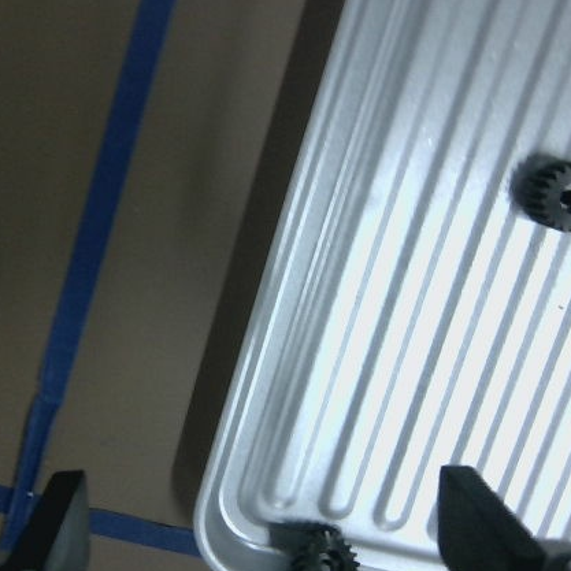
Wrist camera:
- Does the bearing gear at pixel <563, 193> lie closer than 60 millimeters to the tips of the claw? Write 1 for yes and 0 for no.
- 0
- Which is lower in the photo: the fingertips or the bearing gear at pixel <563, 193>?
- the fingertips
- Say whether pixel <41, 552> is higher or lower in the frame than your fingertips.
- lower
